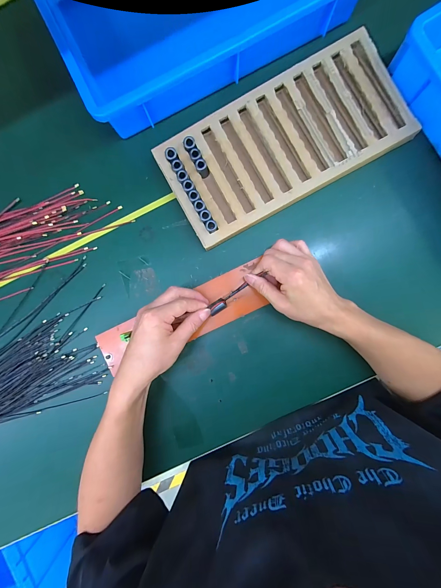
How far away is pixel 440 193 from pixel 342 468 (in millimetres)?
407

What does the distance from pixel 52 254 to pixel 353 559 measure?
1.660 ft

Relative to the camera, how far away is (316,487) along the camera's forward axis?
234 millimetres

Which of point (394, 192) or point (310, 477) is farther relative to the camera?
point (394, 192)

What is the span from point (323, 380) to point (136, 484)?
0.31 metres

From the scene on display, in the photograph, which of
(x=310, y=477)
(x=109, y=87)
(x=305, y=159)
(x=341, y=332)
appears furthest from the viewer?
(x=109, y=87)

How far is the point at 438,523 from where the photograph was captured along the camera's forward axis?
17.9 centimetres

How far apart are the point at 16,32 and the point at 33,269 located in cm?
40.9

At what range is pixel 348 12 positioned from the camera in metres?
0.36

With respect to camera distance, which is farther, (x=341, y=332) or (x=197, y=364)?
(x=197, y=364)

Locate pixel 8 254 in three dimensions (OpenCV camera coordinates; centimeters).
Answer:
(-35.5, -6.6, 41.4)

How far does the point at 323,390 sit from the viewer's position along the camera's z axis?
395 mm

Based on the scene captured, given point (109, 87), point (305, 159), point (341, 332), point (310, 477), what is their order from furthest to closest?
1. point (109, 87)
2. point (305, 159)
3. point (341, 332)
4. point (310, 477)

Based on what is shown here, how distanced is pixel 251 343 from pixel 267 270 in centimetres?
12.7

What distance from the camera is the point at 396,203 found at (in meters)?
0.38

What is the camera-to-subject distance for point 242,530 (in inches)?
8.96

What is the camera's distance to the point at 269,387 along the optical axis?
0.40 m

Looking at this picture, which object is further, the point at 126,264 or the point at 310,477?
the point at 126,264

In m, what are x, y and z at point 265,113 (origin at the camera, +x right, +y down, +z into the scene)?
(0.070, -0.282, 0.386)

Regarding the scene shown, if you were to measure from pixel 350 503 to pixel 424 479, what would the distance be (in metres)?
0.07

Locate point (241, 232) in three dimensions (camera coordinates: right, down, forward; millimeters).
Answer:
(33, -95, 380)

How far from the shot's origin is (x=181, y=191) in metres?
0.38

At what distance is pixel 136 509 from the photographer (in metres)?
0.32
